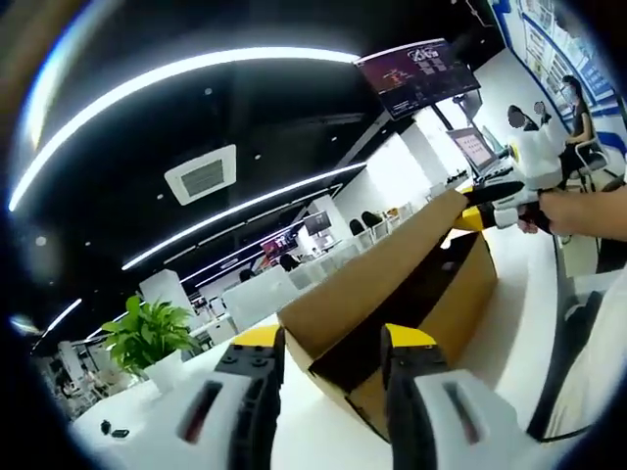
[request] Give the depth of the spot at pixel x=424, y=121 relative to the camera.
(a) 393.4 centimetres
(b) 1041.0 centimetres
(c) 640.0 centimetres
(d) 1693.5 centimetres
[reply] a
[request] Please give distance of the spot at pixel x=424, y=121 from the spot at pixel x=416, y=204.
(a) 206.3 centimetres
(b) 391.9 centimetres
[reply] a
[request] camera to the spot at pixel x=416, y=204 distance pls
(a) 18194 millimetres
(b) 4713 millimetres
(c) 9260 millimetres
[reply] b
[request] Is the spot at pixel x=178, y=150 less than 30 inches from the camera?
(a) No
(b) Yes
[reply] a
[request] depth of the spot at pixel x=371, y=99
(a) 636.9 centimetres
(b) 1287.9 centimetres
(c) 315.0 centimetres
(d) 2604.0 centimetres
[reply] c
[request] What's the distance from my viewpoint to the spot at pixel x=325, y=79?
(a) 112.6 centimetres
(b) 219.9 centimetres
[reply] b
